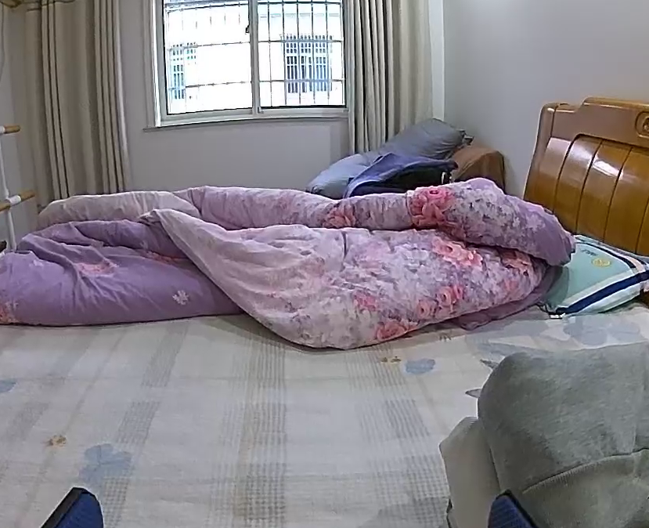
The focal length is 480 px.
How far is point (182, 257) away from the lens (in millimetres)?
1323

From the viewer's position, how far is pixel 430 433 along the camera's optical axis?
70.6 cm

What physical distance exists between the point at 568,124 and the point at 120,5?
3.177m

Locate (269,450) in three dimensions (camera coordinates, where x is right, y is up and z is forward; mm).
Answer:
(-77, -263, 663)

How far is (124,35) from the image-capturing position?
325.2 cm

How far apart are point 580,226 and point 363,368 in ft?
4.106

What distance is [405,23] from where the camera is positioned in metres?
3.298

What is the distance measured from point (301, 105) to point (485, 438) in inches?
135.54

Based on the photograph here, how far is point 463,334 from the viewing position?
1059mm

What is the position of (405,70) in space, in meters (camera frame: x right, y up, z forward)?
(0.592, 1.426, 3.389)

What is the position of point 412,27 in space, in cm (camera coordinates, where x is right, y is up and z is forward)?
(66.0, 178.5, 333.8)

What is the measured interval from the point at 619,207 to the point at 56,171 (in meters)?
3.530

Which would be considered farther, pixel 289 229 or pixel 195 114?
pixel 195 114

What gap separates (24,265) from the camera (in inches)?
49.29

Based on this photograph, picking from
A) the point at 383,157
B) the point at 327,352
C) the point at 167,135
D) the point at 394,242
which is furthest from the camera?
the point at 167,135

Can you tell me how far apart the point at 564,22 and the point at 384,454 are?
85.71 inches

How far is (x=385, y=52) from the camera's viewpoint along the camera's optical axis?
335.9 centimetres

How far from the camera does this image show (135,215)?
1.575m

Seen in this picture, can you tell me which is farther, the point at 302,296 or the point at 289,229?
the point at 289,229

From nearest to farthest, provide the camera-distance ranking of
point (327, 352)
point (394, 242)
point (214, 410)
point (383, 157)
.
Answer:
1. point (214, 410)
2. point (327, 352)
3. point (394, 242)
4. point (383, 157)

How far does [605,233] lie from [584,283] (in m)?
0.454

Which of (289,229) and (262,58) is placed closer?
(289,229)

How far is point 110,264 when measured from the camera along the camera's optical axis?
1.276 meters
